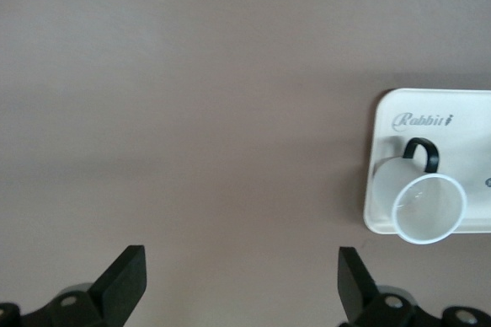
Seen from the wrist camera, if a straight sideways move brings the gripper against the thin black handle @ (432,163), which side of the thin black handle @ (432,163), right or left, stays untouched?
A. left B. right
B
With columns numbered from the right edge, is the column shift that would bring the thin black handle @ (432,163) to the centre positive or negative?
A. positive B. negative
A
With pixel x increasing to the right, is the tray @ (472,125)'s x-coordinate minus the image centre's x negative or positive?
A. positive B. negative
A
